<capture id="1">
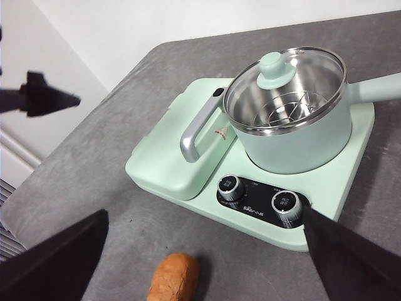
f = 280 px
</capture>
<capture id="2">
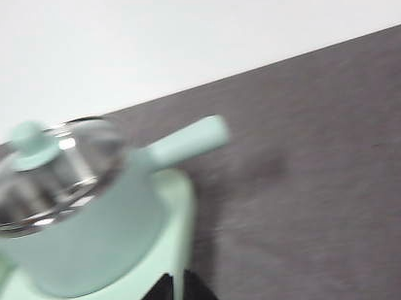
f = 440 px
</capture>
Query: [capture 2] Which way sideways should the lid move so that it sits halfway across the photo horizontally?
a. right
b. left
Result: a. right
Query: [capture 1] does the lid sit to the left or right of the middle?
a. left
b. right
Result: b. right
